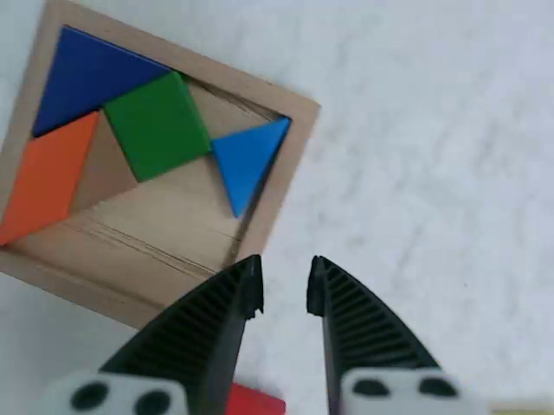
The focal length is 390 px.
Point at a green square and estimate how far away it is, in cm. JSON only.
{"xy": [158, 127], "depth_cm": 16.2}
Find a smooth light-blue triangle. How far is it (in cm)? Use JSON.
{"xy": [245, 153], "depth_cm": 16.6}
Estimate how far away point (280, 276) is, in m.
0.178
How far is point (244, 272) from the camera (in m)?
0.115
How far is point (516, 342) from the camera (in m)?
0.180
